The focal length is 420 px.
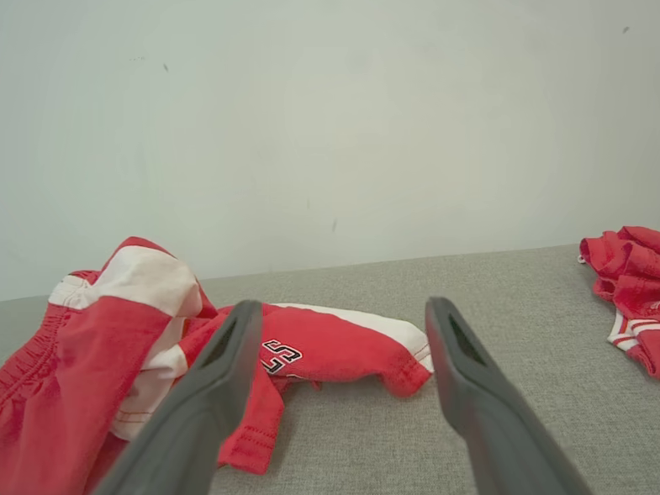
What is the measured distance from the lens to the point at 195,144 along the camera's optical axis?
614 mm

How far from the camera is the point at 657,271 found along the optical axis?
263 mm

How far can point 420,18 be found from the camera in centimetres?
51.0

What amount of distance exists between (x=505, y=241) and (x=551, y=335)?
1.054 feet

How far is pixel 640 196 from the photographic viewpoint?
514 mm

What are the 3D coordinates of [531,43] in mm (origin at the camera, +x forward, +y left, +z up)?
(493, -236, 238)

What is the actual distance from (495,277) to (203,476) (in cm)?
34.2

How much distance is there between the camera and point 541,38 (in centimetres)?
48.9

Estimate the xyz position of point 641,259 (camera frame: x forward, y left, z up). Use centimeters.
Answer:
(26.7, -21.4, -0.7)

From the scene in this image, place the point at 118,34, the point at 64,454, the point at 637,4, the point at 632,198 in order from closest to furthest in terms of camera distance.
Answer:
the point at 64,454 → the point at 637,4 → the point at 632,198 → the point at 118,34

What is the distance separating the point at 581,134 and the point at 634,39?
0.111 meters

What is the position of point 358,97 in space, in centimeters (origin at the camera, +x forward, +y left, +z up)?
(55.2, -3.8, 19.0)

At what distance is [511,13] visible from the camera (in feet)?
1.603

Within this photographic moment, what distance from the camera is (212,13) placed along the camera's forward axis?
556 mm

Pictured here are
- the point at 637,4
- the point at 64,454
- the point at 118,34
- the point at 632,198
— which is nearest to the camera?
the point at 64,454

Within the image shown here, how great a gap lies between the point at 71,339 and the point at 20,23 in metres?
0.595

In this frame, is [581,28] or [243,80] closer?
[581,28]

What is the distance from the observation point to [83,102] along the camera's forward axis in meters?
0.628

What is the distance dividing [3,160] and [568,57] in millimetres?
819

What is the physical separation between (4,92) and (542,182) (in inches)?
30.53

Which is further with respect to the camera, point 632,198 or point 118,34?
point 118,34

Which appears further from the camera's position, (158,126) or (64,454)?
(158,126)

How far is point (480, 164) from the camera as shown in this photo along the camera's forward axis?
0.545 meters
